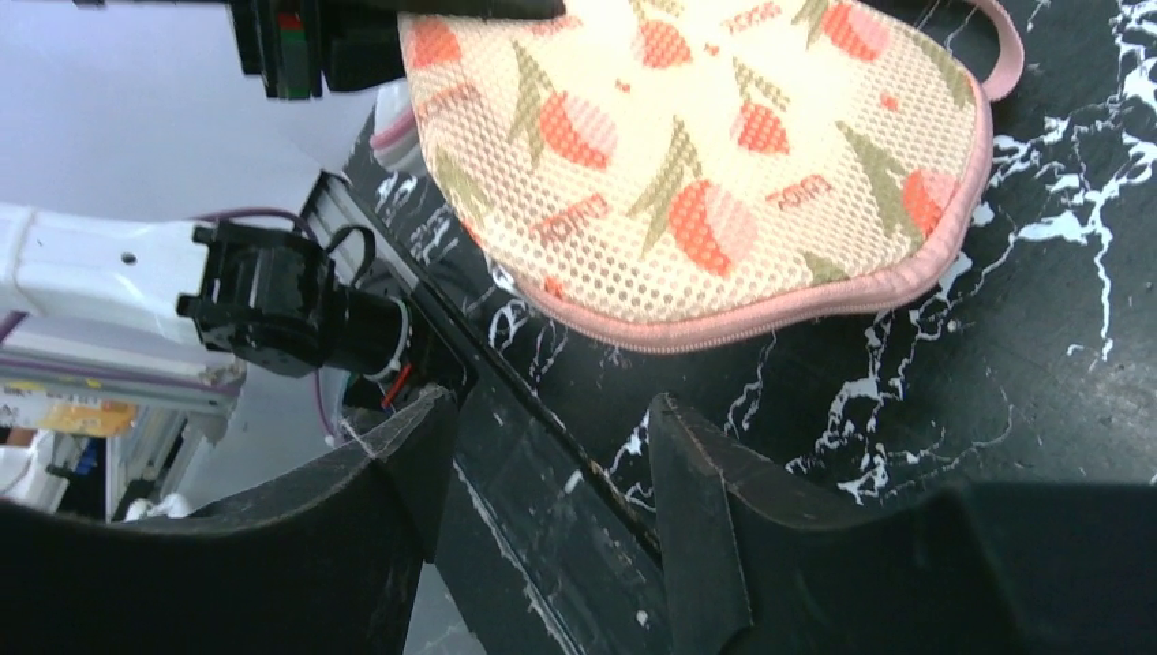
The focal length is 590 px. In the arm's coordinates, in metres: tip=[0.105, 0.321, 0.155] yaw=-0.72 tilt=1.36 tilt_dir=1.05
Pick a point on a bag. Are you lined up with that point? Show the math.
Bag: at (708, 163)
Going straight down, the gripper lands at: (786, 471)
Error right in the image ≈ 0.042 m (measured in the arm's xy plane; from this camera angle, the point appears left of the landing spot)
Error up in the image ≈ 0.064 m
Image right, in the arm's axes = (cos(yaw), sin(yaw)) = (cos(-0.72), sin(-0.72)) = (0.752, -0.659)
Image up, in the arm's axes = (-sin(yaw), cos(yaw)) = (0.659, 0.752)
Move = error right × image right + error up × image up = 0.042 × (0.752, -0.659) + 0.064 × (0.659, 0.752) = (0.074, 0.020) m
Target = tip + move = (0.105, 0.321) + (0.074, 0.020) = (0.179, 0.341) m
Length of the move = √(0.074² + 0.020²) = 0.077 m
Lined up (within 0.02 m)? 0.077 ≥ 0.02, so no
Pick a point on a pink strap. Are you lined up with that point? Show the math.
Pink strap: at (1002, 81)
Going straight down, the gripper lands at: (786, 471)
Error right in the image ≈ 0.111 m
Error up in the image ≈ 0.130 m
Image right, in the arm's axes = (cos(yaw), sin(yaw)) = (cos(-0.72), sin(-0.72)) = (0.752, -0.659)
Image up, in the arm's axes = (-sin(yaw), cos(yaw)) = (0.659, 0.752)
Move = error right × image right + error up × image up = 0.111 × (0.752, -0.659) + 0.130 × (0.659, 0.752) = (0.169, 0.025) m
Target = tip + move = (0.105, 0.321) + (0.169, 0.025) = (0.274, 0.346) m
Length of the move = √(0.169² + 0.025²) = 0.171 m
Lined up (within 0.02 m)? 0.171 ≥ 0.02, so no
